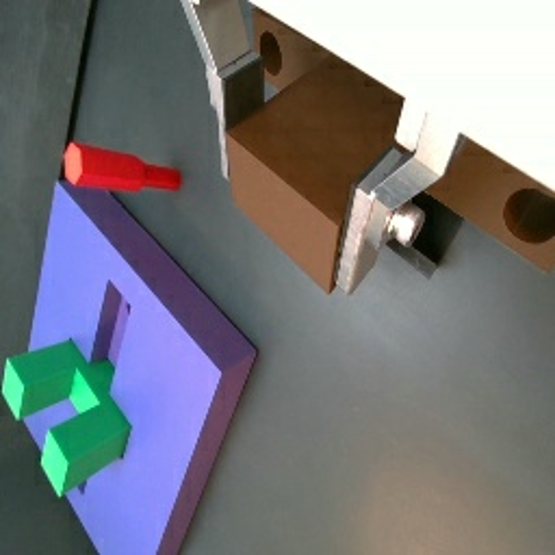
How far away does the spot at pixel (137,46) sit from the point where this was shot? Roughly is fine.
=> 34 cm
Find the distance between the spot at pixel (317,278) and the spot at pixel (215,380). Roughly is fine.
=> 14 cm
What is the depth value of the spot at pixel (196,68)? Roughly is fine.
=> 30 cm
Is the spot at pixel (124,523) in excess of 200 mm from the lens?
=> yep
